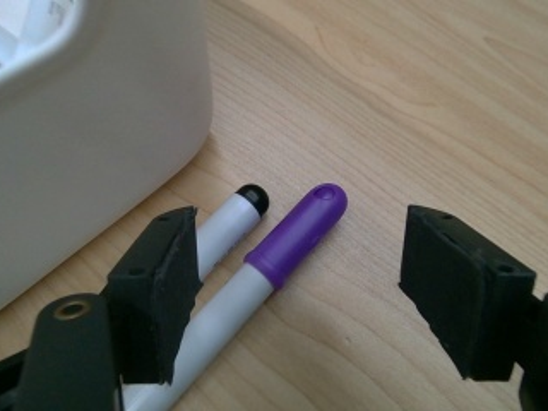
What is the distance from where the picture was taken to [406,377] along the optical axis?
5.16 inches

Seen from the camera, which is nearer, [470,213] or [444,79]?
[470,213]

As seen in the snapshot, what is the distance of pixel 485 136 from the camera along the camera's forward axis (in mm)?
177

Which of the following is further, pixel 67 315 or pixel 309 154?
pixel 309 154

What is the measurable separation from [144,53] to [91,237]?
73 mm

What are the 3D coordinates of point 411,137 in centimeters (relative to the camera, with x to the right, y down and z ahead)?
(6.4, -3.2, 17.5)

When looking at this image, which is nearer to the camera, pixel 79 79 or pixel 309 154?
pixel 79 79

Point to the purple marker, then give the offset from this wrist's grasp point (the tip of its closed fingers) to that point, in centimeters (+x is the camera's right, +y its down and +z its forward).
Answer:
(295, 233), offset (0.1, 0.4, 2.6)

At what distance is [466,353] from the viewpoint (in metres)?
0.073

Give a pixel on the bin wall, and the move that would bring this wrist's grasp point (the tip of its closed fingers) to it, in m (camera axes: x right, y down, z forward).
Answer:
(62, 129), offset (-0.059, -0.025, -0.023)

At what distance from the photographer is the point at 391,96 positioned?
0.608 feet

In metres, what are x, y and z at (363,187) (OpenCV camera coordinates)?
(0.039, -0.008, 0.163)

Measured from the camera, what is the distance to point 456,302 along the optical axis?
3.01 inches

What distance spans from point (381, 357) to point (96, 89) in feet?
0.407

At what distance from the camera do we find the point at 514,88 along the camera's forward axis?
190 mm

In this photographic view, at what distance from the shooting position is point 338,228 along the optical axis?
0.154 meters

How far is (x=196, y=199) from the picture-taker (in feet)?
0.516

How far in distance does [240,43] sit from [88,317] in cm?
17.3

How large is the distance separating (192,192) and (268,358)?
73 mm
